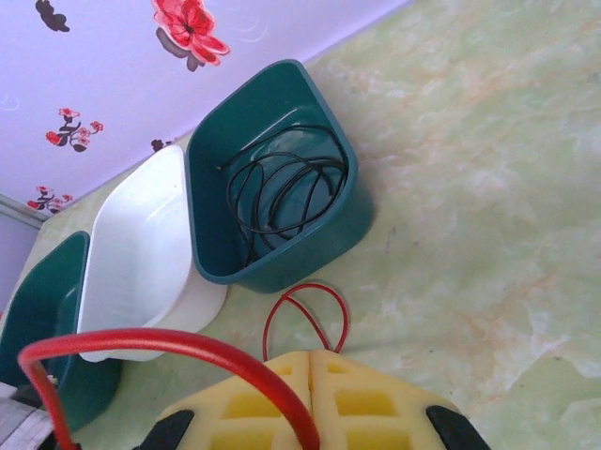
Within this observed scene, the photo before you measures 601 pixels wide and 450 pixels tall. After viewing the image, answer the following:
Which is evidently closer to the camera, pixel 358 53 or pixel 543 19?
pixel 543 19

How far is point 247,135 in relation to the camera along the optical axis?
0.46m

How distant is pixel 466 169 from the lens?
0.29 metres

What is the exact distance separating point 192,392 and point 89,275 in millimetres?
190

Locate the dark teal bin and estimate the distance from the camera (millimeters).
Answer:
(282, 269), 290 millimeters

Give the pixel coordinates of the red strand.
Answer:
(140, 342)

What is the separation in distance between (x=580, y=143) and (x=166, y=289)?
41.5 centimetres

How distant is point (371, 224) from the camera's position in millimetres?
315

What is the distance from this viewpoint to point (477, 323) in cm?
23.4

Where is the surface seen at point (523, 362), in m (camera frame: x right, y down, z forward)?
(0.129, 0.080, 0.211)

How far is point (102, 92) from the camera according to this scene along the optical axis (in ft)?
1.87

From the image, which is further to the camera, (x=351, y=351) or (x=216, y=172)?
(x=216, y=172)

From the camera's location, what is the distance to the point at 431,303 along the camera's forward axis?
0.26m

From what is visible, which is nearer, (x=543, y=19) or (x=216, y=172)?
(x=543, y=19)

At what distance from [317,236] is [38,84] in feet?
1.82

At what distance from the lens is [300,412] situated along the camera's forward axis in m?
0.06

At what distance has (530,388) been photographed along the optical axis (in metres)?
0.20

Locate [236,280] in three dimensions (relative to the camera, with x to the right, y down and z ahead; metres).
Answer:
(-0.051, 0.042, 0.281)

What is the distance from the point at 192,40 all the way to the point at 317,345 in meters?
0.45
